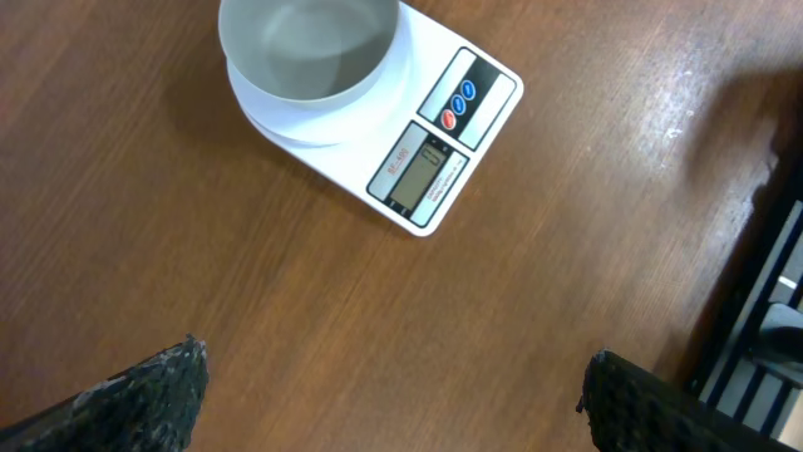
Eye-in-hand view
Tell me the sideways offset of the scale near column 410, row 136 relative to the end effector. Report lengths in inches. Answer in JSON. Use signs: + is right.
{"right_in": 0.3}
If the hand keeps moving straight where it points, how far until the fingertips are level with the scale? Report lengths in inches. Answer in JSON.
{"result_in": 9.7}
